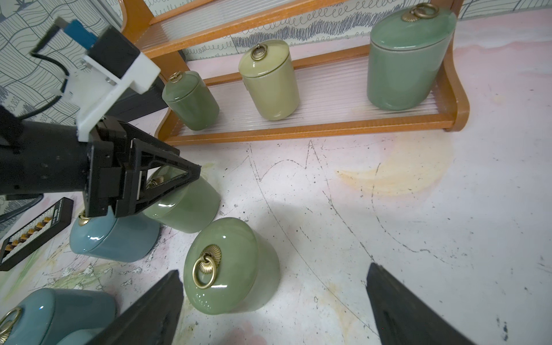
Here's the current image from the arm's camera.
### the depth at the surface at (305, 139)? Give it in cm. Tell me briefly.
The surface at (305, 139) sits about 31.2 centimetres away.

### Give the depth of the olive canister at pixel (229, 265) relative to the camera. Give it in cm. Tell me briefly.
About 15.9 centimetres.

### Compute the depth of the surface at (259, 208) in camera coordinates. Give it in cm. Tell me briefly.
Depth: 27.6 centimetres.

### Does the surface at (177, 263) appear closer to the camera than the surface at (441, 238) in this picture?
Nope

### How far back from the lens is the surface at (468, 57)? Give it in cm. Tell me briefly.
Roughly 29.1 centimetres.

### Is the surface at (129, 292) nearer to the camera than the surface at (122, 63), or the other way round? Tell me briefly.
Closer: the surface at (122, 63)

